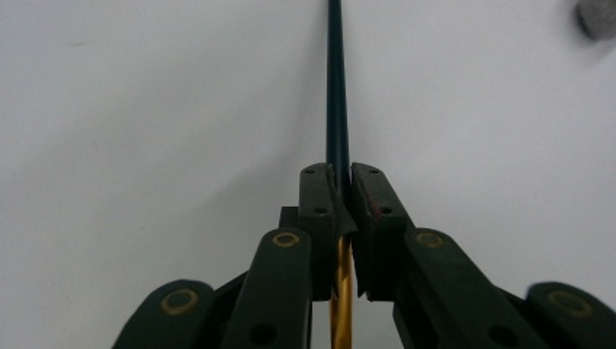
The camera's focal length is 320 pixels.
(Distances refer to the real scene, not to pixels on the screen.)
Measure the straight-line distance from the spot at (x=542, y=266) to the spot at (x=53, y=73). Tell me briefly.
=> Roughly 23.3 cm.
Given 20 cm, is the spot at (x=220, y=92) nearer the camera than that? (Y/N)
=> Y
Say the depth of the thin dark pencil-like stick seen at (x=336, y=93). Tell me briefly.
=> Somewhere near 10.4 cm.
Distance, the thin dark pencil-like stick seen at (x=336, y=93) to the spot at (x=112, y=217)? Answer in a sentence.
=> It's about 10.9 cm.
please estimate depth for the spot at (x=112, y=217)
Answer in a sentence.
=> The spot at (x=112, y=217) sits about 13.6 cm away.
